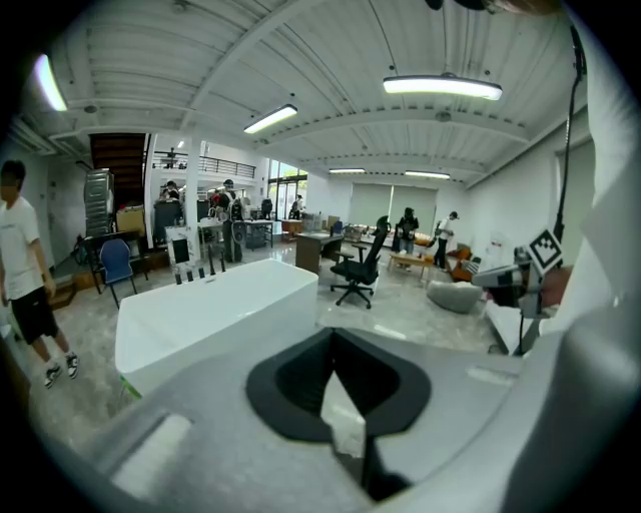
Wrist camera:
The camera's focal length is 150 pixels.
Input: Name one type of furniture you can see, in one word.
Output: Chair
Input: Need to know the nearer one: the spot near <214, 312> or the spot at pixel <388, 299>.
Output: The spot near <214, 312>
Input: Compare the spot at pixel <252, 289> with the spot at pixel <427, 139>: which one is closer to the camera?
Output: The spot at pixel <252, 289>
Input: Does the spot at pixel <220, 227> lie farther from the camera than the spot at pixel <426, 308>?
Output: Yes
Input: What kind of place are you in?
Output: A large indoor workshop or office space
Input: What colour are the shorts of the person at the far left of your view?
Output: The shorts are black.
Input: distance between the spot near <214, 312> and the spot at pixel <427, 139>? I need it in metres.
Output: 4.15 meters
